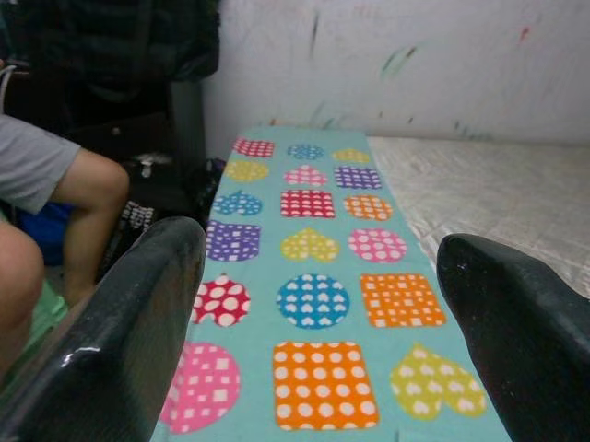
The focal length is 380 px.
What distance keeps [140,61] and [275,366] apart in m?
0.803

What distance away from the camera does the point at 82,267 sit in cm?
96.5

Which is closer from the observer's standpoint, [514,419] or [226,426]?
[514,419]

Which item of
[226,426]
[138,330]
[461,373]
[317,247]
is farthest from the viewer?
[317,247]

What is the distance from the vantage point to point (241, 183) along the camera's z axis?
3.253 feet

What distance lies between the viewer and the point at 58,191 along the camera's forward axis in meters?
0.840

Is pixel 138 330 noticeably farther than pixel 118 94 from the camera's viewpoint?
No

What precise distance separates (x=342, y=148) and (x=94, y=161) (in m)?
0.737

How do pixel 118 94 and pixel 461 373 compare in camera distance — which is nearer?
pixel 461 373

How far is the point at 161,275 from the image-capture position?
0.230ft

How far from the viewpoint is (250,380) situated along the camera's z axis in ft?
1.683

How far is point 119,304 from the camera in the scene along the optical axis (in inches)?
2.38

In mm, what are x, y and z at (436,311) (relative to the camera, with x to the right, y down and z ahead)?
(240, 156, 644)

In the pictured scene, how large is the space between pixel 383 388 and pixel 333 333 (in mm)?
113

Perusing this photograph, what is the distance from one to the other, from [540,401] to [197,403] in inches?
19.47

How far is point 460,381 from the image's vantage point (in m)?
0.528

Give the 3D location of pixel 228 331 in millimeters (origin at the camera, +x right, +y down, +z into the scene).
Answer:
(-109, 173, 583)

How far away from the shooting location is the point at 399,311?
0.640 meters

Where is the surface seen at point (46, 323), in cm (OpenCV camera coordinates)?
(-63.4, 25.8, 94.2)

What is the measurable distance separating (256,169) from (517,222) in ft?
2.276

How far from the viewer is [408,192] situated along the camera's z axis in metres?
1.021

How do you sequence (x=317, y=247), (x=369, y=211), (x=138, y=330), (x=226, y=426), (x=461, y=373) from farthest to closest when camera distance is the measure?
(x=369, y=211) > (x=317, y=247) > (x=461, y=373) > (x=226, y=426) > (x=138, y=330)

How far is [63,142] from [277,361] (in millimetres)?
704
